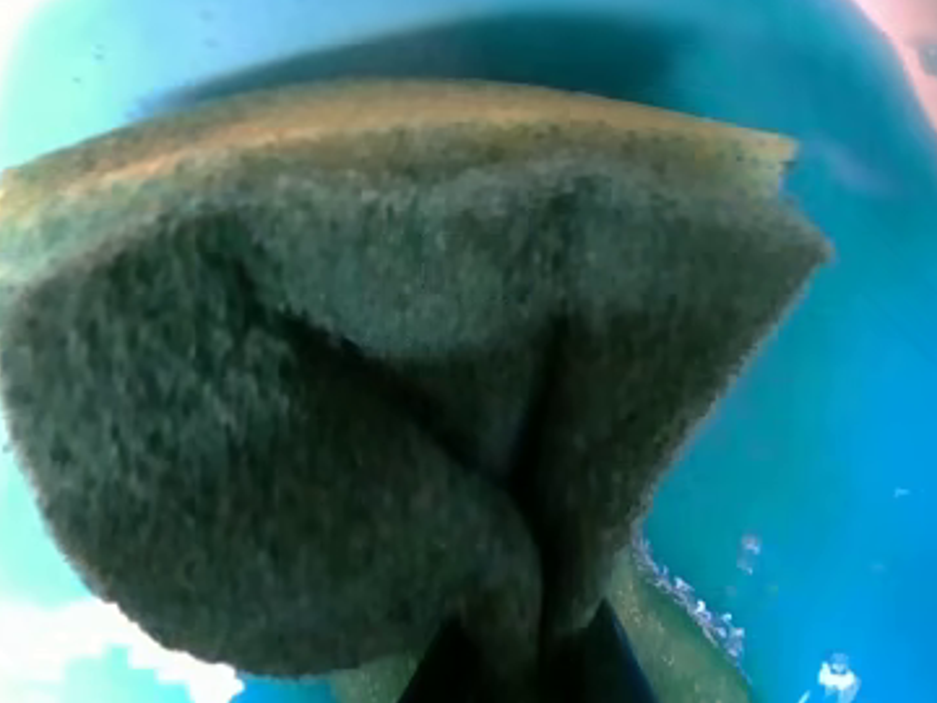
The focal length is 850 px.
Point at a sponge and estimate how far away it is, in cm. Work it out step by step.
Position in the image: (386, 305)
Edge pixels: (340, 670), (430, 81)
Apparent size = √((430 − 340)² + (670 − 81)²) = 596 px
Actual size ≈ 6.6 cm
Distance from the camera = focal length × actual size / apparent size = 850 × 6.6 / 596 = 9.4 cm
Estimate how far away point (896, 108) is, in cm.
10.0
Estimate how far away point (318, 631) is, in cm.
9.2
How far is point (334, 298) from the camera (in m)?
0.087
